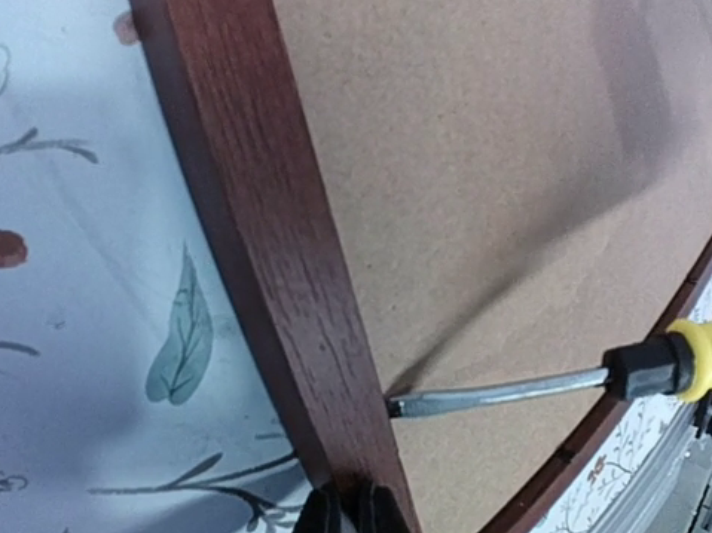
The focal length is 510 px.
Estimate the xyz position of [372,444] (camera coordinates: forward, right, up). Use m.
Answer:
(0.092, 0.003, -0.034)

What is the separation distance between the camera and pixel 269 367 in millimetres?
86

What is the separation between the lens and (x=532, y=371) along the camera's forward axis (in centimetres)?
13.8

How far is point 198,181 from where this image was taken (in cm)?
7.1

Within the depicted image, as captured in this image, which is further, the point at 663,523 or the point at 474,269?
the point at 663,523

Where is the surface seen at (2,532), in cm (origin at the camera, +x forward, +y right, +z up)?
(6.4, -6.0, -4.6)

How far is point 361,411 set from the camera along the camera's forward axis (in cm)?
8.9

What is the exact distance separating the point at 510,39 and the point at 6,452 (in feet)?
0.420

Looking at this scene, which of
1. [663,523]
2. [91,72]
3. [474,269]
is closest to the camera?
[91,72]

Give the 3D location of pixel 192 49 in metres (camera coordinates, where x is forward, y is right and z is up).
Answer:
(0.059, -0.021, 0.028)

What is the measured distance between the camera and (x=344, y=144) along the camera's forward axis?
0.084 metres

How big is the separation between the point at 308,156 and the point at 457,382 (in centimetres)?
7.0

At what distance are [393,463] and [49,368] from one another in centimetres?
6.7

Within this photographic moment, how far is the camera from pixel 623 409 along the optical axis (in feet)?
0.632

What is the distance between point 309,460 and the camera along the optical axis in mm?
94

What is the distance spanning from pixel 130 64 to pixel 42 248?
3.0cm

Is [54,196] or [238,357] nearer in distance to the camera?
[54,196]

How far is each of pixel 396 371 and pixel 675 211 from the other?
17.0 centimetres

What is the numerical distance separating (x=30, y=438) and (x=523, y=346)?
0.117 meters

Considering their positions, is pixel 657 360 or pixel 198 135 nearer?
pixel 198 135

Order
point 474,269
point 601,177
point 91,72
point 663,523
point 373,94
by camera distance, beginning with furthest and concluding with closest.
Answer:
point 663,523 > point 601,177 > point 474,269 > point 373,94 > point 91,72

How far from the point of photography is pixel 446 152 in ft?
0.321

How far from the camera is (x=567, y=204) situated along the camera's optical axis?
13.1cm
